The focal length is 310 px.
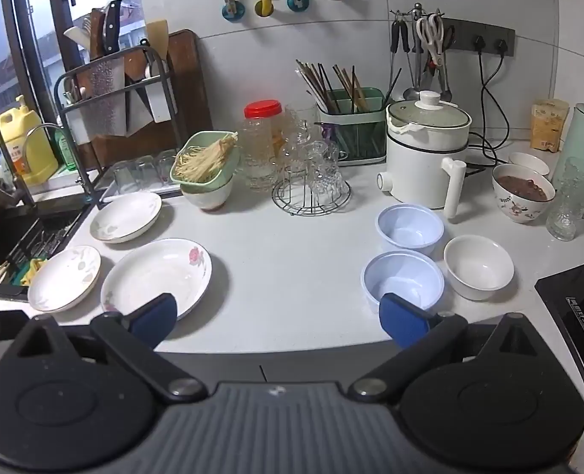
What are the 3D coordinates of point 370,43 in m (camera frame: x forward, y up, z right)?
(0.661, 0.478, 0.201)

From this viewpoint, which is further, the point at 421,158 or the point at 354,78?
the point at 354,78

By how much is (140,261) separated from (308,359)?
344 mm

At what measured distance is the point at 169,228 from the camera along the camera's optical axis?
2.080 feet

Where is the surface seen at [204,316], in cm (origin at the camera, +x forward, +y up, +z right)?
(44.7, -12.0, -12.9)

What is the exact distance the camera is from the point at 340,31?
2.107 ft

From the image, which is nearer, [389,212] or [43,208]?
[389,212]

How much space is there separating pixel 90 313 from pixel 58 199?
61.6 cm

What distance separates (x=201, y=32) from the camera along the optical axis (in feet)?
2.061

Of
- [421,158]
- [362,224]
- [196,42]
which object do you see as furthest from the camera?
[196,42]

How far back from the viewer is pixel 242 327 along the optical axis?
428mm

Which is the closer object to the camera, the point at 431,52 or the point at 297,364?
the point at 297,364

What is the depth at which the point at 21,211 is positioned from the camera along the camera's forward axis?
79.4 centimetres

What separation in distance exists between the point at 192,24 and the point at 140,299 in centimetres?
63.8

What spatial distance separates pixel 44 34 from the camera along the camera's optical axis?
666mm

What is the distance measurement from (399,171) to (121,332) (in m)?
0.587

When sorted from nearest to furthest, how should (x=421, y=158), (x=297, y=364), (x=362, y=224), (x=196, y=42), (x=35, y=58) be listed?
(x=297, y=364) < (x=421, y=158) < (x=362, y=224) < (x=196, y=42) < (x=35, y=58)

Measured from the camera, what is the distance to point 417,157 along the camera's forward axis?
0.528m

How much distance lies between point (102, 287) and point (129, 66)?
47.6 cm

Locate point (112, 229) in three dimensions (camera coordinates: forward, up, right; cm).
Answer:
(64.3, 1.3, -41.3)

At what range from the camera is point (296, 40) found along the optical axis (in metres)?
0.657

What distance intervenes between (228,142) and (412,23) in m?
0.489

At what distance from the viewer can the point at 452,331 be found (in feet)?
0.252
